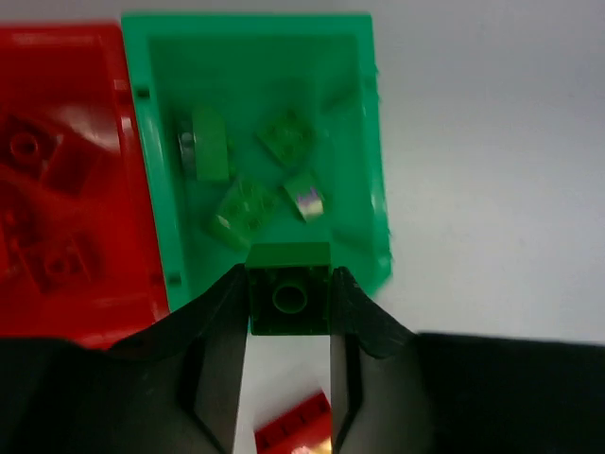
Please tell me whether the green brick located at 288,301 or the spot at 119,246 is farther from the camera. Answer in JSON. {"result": "spot at 119,246"}
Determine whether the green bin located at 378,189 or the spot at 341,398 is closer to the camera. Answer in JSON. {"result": "spot at 341,398"}
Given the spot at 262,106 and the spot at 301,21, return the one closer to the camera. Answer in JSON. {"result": "spot at 301,21"}
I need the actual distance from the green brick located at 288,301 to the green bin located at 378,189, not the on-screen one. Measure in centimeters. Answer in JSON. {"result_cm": 9.4}
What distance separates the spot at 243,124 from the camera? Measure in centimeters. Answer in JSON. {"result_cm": 24.3}
